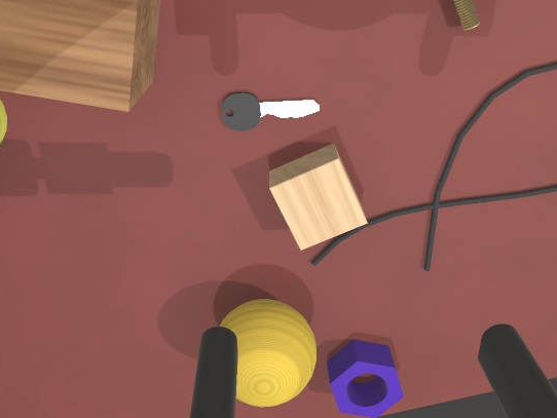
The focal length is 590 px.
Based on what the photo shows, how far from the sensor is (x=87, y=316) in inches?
13.64

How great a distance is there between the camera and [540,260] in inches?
13.17

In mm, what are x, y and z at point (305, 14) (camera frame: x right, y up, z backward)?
(13, 91, -278)

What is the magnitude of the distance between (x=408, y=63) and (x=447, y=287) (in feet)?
0.43

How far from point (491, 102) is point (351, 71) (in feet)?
0.24

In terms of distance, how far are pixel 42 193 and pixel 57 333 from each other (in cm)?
9.0

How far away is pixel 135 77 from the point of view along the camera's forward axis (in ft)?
0.80

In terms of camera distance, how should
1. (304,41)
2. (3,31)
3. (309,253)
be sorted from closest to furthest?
1. (3,31)
2. (304,41)
3. (309,253)

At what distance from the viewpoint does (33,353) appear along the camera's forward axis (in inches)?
14.06

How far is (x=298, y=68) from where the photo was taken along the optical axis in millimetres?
288

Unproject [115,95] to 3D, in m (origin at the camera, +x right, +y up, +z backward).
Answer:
(-0.065, 0.046, -0.237)

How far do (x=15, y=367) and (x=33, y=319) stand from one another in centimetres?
3.8

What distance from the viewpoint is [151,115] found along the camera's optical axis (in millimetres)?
297

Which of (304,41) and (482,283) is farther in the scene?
(482,283)

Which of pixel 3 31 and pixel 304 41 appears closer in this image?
pixel 3 31

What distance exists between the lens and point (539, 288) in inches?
13.47

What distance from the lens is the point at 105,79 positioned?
0.23 m
